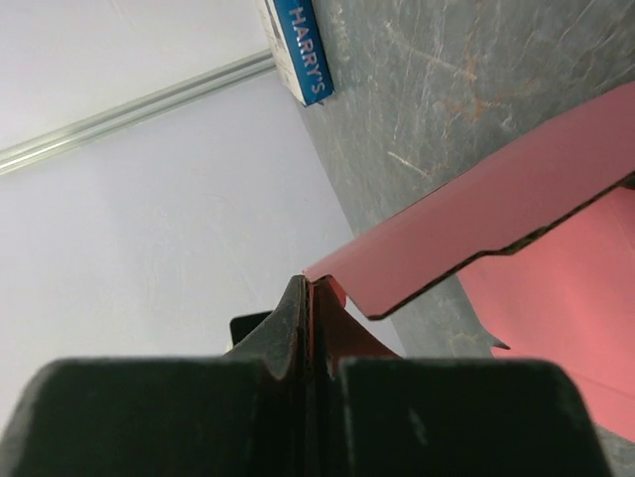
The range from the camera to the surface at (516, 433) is 1.2 inches.
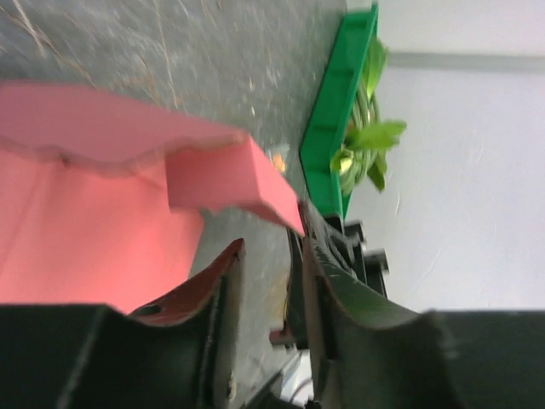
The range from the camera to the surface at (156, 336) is 1.9 inches.
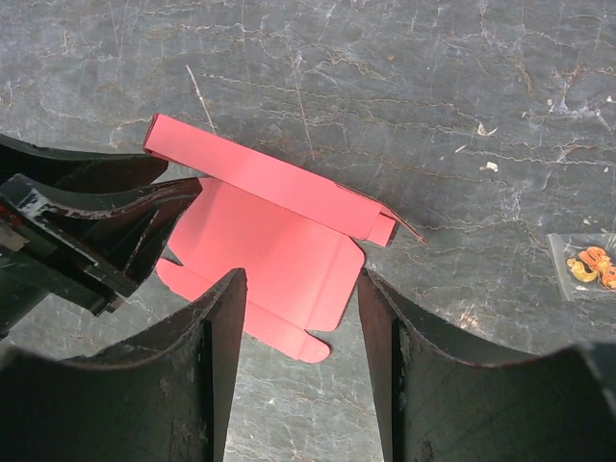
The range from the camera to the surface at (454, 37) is 9.9 inches.
